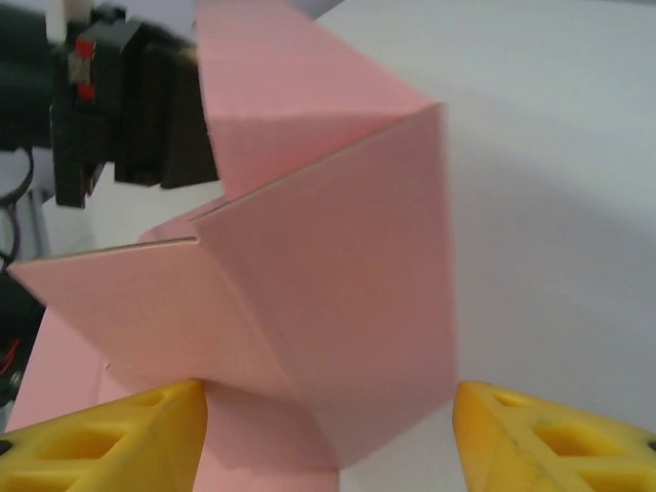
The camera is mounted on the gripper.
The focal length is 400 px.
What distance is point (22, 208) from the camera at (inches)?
Point (22, 208) sits about 25.4 inches away.
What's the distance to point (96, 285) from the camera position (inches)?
It's about 3.1 inches away.
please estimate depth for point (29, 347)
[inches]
Approximately 15.9 inches.
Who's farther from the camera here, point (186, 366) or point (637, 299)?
point (637, 299)
